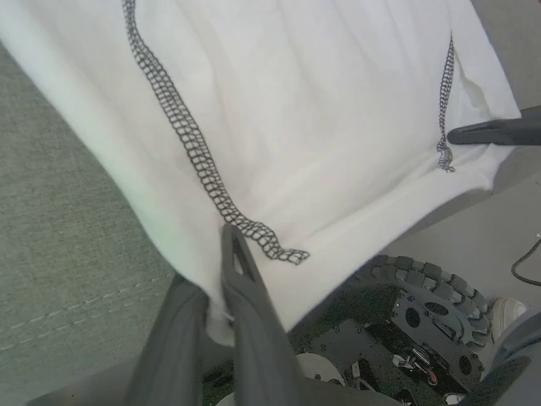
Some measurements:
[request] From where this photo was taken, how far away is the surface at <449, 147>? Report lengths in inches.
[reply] 9.1 inches
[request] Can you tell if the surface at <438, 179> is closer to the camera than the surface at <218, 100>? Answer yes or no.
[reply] no
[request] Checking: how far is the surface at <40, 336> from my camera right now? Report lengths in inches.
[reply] 3.8 inches
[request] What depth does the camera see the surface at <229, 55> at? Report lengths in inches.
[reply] 5.5 inches
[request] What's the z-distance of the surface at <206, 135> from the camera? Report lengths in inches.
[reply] 4.8 inches
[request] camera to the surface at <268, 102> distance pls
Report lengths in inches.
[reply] 5.8 inches
